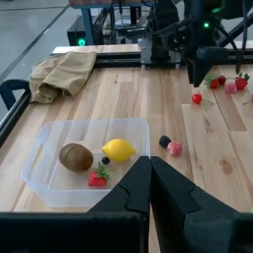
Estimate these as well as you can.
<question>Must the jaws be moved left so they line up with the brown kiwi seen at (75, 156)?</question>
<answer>yes</answer>
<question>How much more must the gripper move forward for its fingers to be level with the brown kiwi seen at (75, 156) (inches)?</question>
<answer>10.5 in</answer>
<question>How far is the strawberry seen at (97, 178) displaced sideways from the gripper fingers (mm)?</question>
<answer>left: 75 mm</answer>
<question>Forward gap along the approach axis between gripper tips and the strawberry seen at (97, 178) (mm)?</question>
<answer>261 mm</answer>
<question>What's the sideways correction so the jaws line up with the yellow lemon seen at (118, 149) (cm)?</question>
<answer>left: 3.7 cm</answer>
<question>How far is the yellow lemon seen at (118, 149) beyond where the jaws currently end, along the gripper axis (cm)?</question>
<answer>28.9 cm</answer>
